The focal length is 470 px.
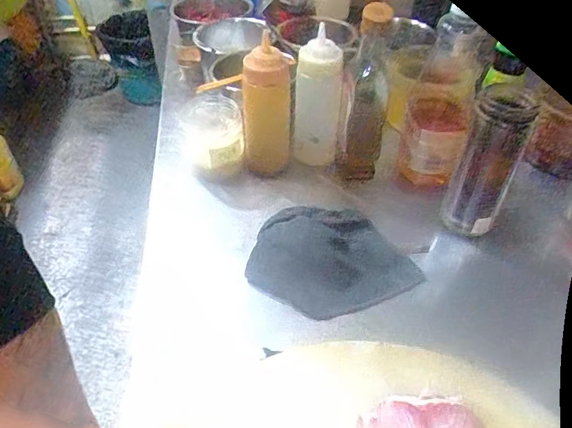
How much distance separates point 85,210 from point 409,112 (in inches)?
59.01

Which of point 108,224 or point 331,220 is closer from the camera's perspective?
point 331,220

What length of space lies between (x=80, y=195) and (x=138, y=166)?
26.9cm

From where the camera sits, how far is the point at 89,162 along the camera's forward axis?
2100 mm

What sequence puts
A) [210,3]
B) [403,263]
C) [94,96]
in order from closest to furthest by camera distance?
[403,263] < [210,3] < [94,96]

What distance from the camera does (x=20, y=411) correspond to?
28.5 cm

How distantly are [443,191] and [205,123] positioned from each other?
13.53 inches

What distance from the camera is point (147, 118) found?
231.7 centimetres

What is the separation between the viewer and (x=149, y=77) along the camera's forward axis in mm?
2287

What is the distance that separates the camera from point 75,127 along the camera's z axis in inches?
92.56

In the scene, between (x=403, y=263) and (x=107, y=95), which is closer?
(x=403, y=263)

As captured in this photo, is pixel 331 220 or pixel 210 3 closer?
pixel 331 220

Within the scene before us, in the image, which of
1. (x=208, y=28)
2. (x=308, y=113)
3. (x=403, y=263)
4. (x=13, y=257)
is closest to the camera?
(x=13, y=257)

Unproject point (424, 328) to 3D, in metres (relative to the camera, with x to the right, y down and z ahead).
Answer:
(0.154, 0.128, 0.528)

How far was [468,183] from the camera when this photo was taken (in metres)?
0.57

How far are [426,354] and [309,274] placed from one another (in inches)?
6.00

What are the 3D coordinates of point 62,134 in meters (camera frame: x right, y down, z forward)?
(-1.086, -0.387, 2.295)

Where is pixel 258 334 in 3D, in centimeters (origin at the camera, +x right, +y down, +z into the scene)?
(-3.3, 14.3, 56.1)

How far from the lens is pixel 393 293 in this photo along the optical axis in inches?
20.47

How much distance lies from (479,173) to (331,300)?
228 mm

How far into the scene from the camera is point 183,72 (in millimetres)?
887

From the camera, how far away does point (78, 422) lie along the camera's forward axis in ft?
1.02

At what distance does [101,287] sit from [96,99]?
4.376 ft
